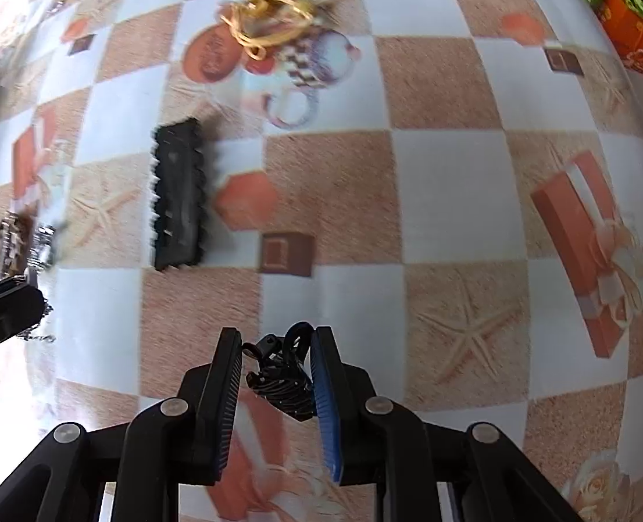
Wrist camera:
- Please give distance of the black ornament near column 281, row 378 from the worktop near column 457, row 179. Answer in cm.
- approx. 12.0 cm
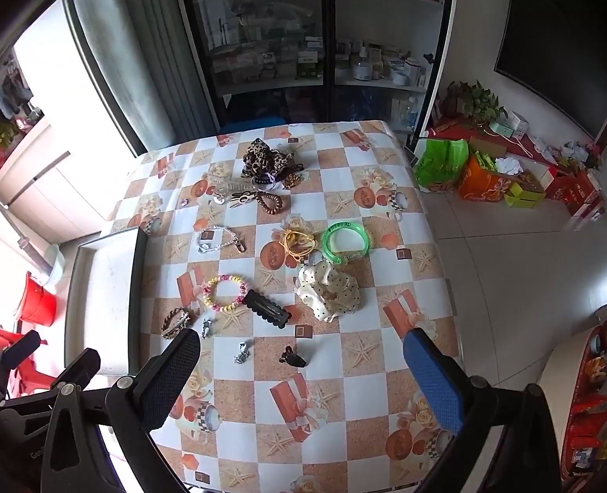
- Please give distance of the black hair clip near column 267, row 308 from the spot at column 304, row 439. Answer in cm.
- approx. 20.6 cm
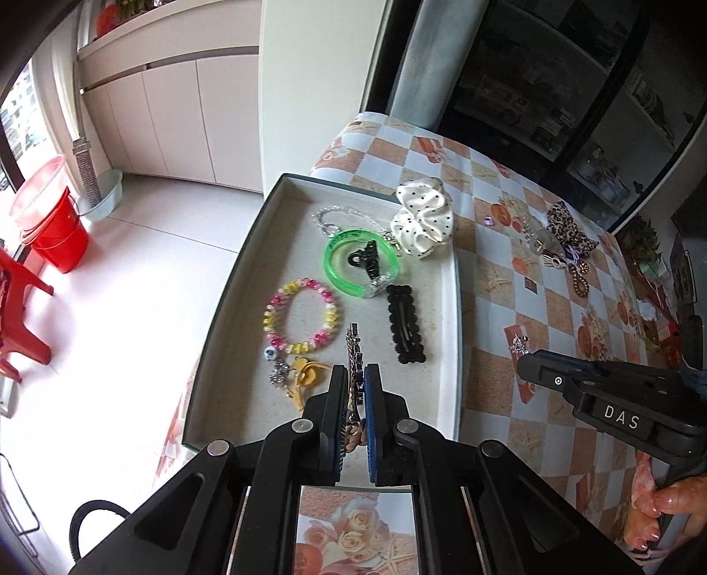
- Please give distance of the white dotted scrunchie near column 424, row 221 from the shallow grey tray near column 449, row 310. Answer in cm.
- approx. 9.3 cm
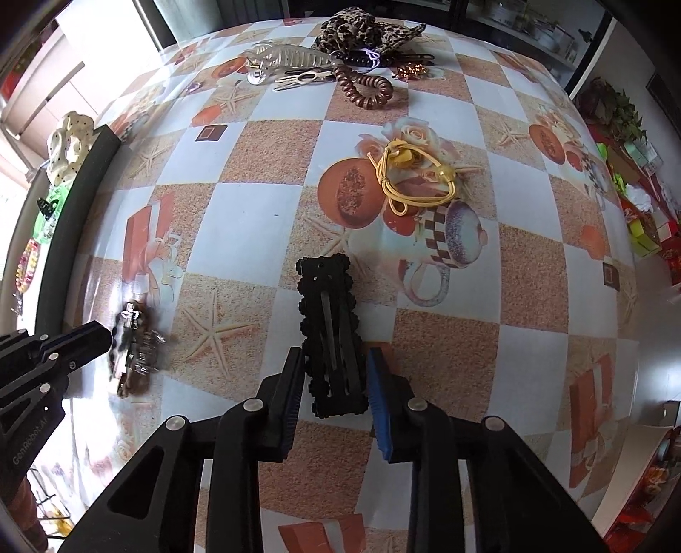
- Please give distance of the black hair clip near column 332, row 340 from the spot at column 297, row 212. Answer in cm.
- approx. 7.8 cm
